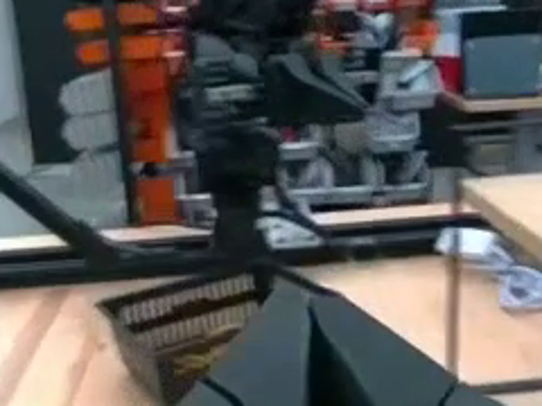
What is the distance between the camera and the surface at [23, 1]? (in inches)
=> 138.7 in
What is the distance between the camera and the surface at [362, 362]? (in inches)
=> 3.2 in
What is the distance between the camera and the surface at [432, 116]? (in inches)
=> 90.2 in
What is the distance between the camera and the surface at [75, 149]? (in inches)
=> 113.1 in
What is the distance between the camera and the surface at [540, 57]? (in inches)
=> 85.9 in
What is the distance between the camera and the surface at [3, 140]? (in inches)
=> 153.4 in
